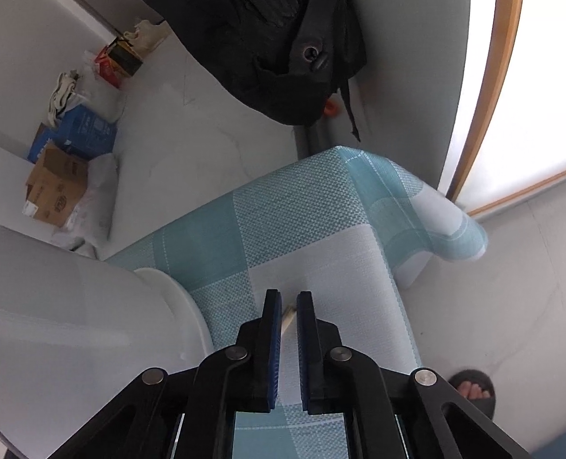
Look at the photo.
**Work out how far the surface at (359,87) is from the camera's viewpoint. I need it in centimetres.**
35.8 cm

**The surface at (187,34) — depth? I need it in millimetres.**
173 mm

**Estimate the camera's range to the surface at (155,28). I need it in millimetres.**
1279 mm

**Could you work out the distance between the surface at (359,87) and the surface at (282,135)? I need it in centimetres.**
34.6 cm

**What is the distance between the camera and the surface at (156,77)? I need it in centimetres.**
114.3 cm

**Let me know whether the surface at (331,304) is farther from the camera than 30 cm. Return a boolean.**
false

